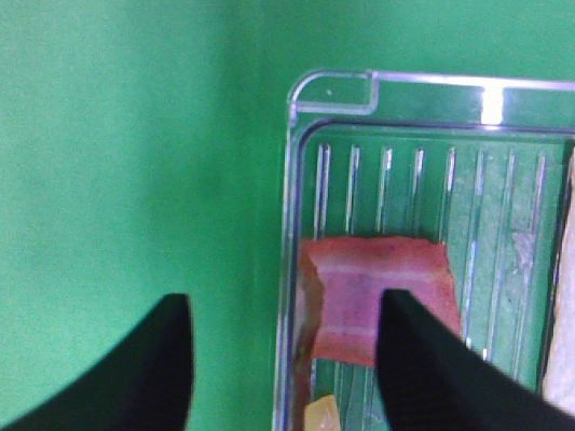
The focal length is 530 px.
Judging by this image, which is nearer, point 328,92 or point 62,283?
point 328,92

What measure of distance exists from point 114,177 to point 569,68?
157 mm

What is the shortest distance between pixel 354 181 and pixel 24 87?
108 mm

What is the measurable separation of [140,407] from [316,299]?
0.11m

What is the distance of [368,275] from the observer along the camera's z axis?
0.18 meters

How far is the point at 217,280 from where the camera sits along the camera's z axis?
18.2cm

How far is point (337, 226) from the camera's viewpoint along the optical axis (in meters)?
0.18

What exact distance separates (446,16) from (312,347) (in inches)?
4.71

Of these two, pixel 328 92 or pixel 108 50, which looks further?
pixel 108 50

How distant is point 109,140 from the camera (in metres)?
0.17

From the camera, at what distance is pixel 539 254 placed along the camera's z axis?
194 millimetres

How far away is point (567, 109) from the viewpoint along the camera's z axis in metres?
0.18

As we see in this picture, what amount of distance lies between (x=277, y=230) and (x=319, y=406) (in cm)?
6.4

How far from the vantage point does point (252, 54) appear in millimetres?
168

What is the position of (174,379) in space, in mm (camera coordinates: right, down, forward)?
(-21, 31, 102)

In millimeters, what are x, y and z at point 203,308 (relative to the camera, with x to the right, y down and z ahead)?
(-29, 32, 183)

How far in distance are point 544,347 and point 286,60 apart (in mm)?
140

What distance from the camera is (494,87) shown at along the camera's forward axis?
179 millimetres

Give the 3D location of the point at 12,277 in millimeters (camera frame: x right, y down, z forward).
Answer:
(-88, 20, 172)

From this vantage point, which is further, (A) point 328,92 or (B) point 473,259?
(B) point 473,259

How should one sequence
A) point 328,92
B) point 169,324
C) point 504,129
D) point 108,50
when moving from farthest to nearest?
1. point 504,129
2. point 108,50
3. point 328,92
4. point 169,324

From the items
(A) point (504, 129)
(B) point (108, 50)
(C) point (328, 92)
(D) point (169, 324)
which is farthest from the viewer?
(A) point (504, 129)

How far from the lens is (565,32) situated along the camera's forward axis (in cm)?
18.0
